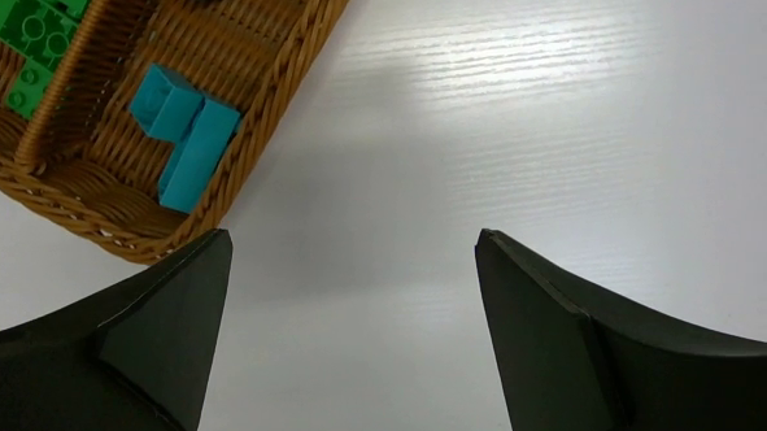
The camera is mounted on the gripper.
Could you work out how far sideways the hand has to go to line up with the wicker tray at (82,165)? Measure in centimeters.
left by 16.3 cm
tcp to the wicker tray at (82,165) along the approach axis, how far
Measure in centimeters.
12.0 cm
